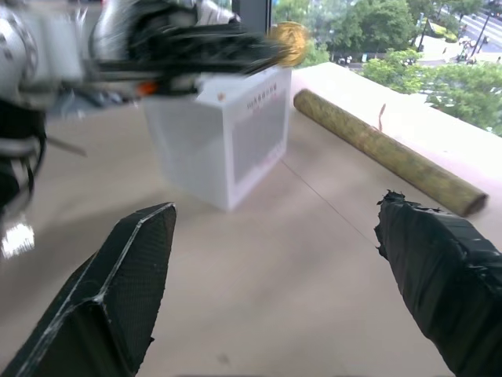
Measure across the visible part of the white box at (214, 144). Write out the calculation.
Real size: about 19.1 cm
Edge pixels: (161, 163), (288, 119)
Size in pixels = sqrt((288 - 161)^2 + (163 - 119)^2) = 134 px
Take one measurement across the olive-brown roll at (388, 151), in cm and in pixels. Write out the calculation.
Real size: about 4.2 cm
Edge pixels: (381, 164), (395, 140)
Size in pixels = sqrt((395 - 381)^2 + (164 - 140)^2) = 28 px
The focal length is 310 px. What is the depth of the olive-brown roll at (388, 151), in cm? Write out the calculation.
Distance from the camera = focal length * real size / size in pixels = 310 * 4.2 / 28 = 46.5 cm
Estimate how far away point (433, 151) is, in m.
0.50
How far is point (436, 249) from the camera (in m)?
0.07
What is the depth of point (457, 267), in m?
0.07
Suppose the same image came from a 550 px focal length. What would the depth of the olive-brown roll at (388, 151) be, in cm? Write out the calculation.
Distance from the camera = focal length * real size / size in pixels = 550 * 4.2 / 28 = 82.5 cm
